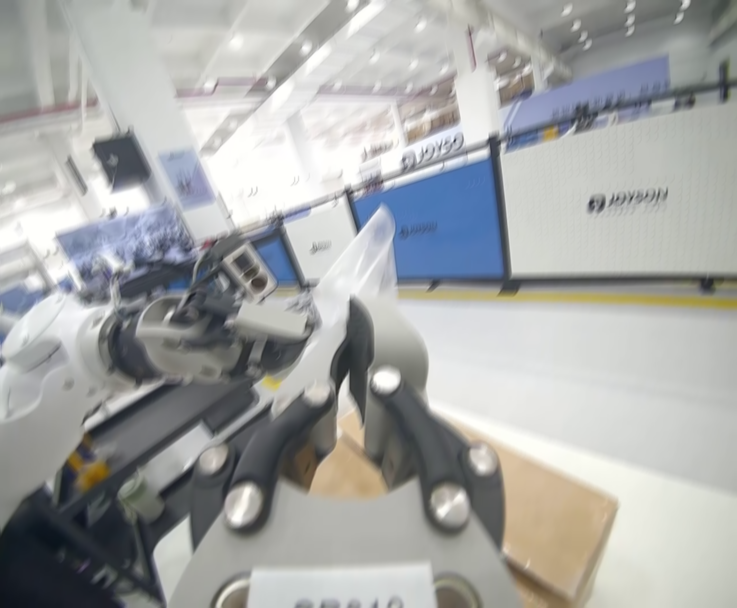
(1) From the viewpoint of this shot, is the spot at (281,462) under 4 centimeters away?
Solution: No.
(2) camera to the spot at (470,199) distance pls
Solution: 219 centimeters.
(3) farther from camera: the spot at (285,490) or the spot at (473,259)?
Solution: The spot at (473,259).
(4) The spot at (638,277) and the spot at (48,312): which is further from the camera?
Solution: The spot at (638,277).
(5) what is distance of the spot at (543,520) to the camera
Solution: 23 centimeters.
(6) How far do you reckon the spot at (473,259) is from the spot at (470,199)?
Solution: 53 centimeters.
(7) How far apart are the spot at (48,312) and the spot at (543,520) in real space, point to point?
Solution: 49 centimeters.
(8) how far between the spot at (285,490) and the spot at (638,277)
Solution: 247 centimeters.
